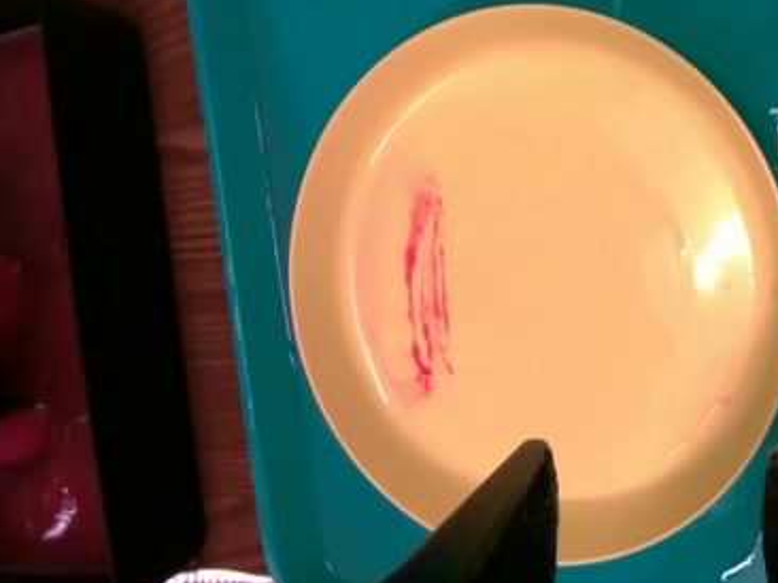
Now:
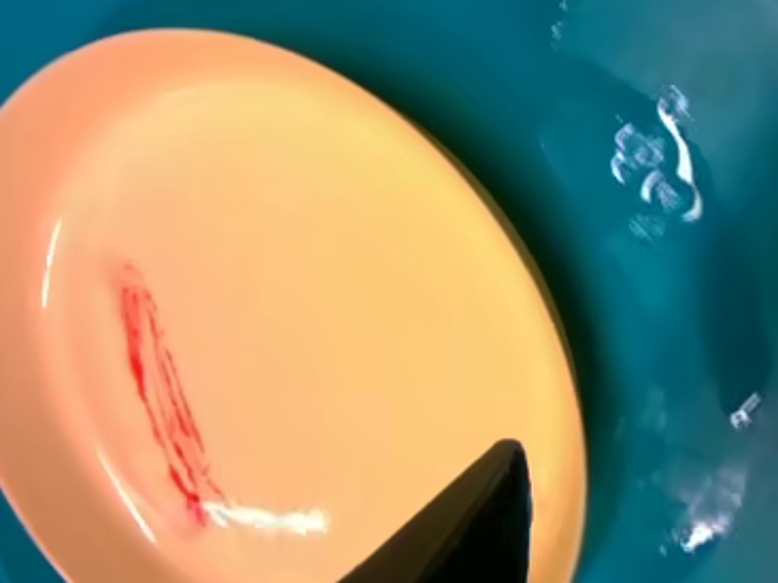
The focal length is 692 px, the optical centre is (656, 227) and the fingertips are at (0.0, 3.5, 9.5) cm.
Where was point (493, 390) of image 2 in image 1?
[685, 329]
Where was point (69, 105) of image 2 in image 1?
[441, 48]
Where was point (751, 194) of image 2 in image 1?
out of view
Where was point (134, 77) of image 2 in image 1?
[494, 35]
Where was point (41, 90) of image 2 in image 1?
[430, 37]
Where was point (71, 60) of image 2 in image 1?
[461, 19]
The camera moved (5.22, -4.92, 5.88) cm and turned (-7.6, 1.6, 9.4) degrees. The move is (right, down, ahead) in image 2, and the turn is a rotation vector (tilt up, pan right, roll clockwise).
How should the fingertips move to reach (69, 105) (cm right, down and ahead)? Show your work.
Match in image 1: (441, 48)
Lens distortion: small
Corrected for the turn = (441, 48) rotated by (7.6, -1.6, -9.4) degrees = (375, -14)
Parallax in x = 375 - 69 = 306 px
Pixels from centre = 375 - 656 = -281 px
Depth = (focal length * move right - pixels from centre * move ahead) / parallax = (692 * 5.22 - (-281) * 5.88) / 306 = (3612.24 - (-1652.28)) / 306 = 5264.52 / 306 = 17.2 cm
Right of the camera ~ -14.8 cm
Down from the camera ~ -3.1 cm
Offset = (right, down, depth) - fingertips = (-14.8, -3.1, 17.2) - (0.0, 3.5, 9.5) = (-14.8, -6.6, 7.7) cm
Would the fingertips close on that exact spot? no
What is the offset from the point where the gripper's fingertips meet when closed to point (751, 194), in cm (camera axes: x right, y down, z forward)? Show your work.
Match in image 1: out of view, so can't triangulate
Depth by eye ~ 15.1 cm
Right of the camera = (x - centre x) * depth / focal length = (751 - 656) * 15.1 / 692 = 2.1 cm
Down from the camera = (y - centre y) * depth / focal length = (194 - 227) * 15.1 / 692 = -0.7 cm
Offset = (right, down, depth) - fingertips = (2.1, -0.7, 15.1) - (0.0, 3.5, 9.5) = (2.1, -4.2, 5.6) cm
Would the fingertips close on that exact spot? no
